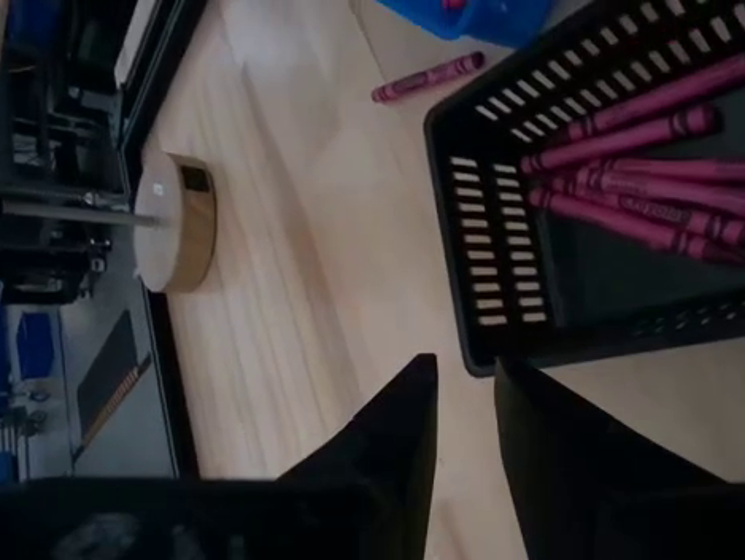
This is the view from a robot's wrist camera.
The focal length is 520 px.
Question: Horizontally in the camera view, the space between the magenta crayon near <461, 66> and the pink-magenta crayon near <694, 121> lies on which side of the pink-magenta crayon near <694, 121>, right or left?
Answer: Left

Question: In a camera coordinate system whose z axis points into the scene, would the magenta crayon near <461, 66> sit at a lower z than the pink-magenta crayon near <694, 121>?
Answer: No

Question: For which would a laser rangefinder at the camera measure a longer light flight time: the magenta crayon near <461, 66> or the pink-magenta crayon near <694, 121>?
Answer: The magenta crayon

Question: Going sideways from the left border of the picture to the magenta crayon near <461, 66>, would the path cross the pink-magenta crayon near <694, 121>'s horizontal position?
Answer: No

